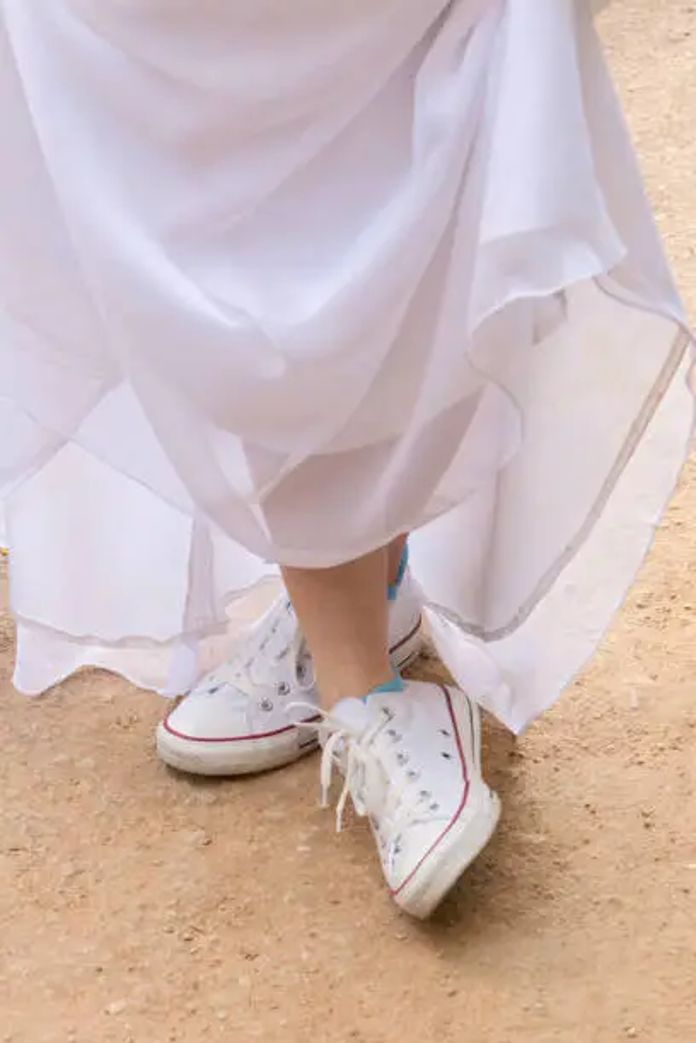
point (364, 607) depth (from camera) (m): 1.89
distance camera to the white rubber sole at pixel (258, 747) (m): 1.96
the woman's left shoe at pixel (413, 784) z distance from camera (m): 1.84
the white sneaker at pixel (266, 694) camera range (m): 1.99
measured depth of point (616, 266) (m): 1.64
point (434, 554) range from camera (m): 1.96
